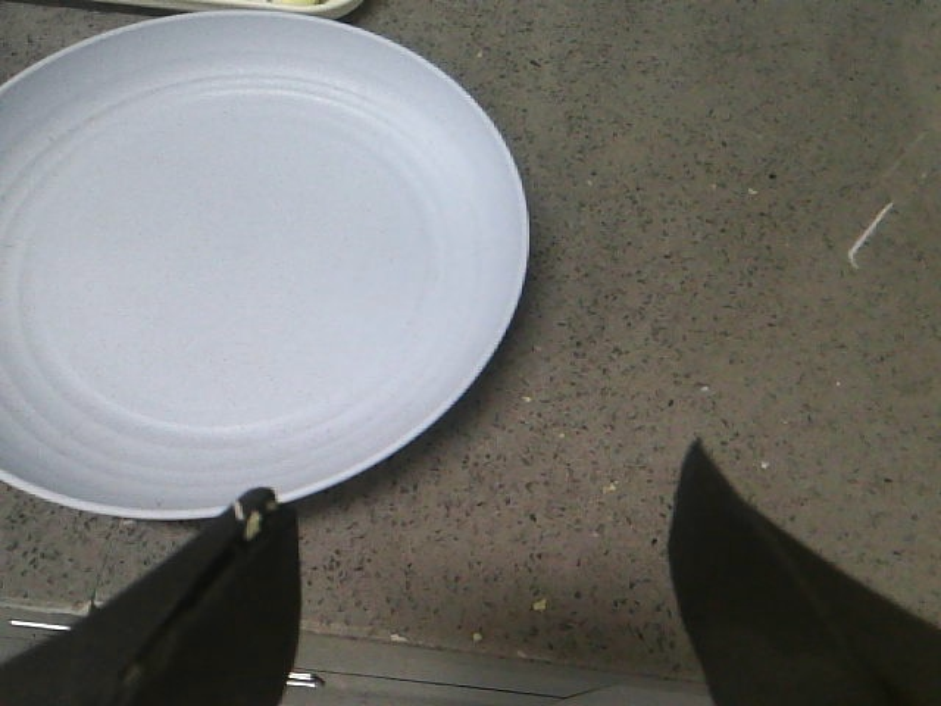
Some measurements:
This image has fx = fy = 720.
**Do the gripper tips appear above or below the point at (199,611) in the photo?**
In the photo, the gripper tips are above the point at (199,611).

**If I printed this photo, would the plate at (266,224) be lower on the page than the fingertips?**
No.

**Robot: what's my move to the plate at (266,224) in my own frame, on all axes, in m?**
Looks like 0.087 m to the left, 0.008 m up and 0.200 m forward.

